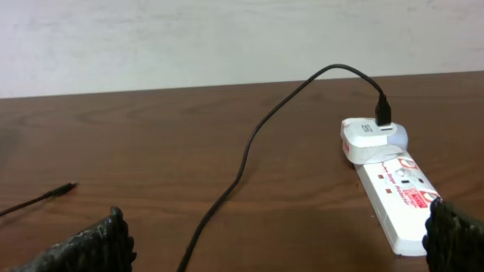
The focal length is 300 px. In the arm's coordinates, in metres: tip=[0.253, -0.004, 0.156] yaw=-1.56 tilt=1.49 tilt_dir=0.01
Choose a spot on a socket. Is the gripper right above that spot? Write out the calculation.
Socket: at (399, 195)
Going straight down, the gripper lands: below the picture
Gap right in the picture ≈ 0.120 m
Gap up in the picture ≈ 0.161 m
Picture right, in the arm's axes = (cos(yaw), sin(yaw)) = (cos(-1.56), sin(-1.56)) = (0.011, -1.000)
Picture up, in the arm's axes = (-sin(yaw), cos(yaw)) = (1.000, 0.011)
Move = gap right * picture right + gap up * picture up = 0.120 * (0.011, -1.000) + 0.161 * (1.000, 0.011) = (0.162, -0.118) m
Goal = tip + move = (0.253, -0.004) + (0.162, -0.118) = (0.415, -0.122) m
Distance to move = sqrt(0.162^2 + (-0.118)^2) = 0.200 m
Lined up (within 0.02 m)? 0.200 >= 0.02, so no
